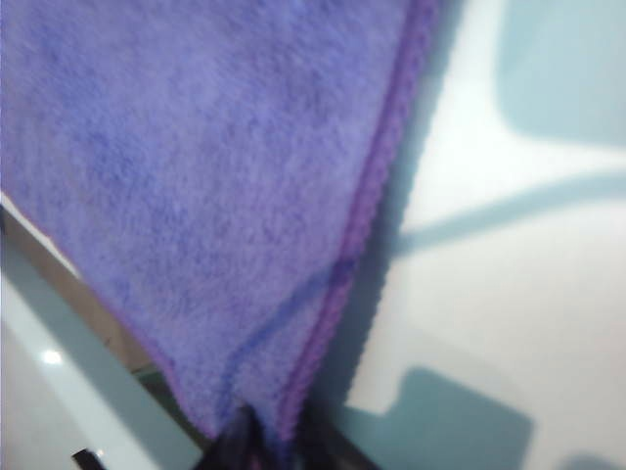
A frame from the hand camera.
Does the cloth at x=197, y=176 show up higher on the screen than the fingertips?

yes

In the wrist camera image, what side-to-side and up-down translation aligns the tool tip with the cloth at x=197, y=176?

left 0.020 m; up 0.038 m

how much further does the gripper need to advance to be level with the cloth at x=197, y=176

0.034 m

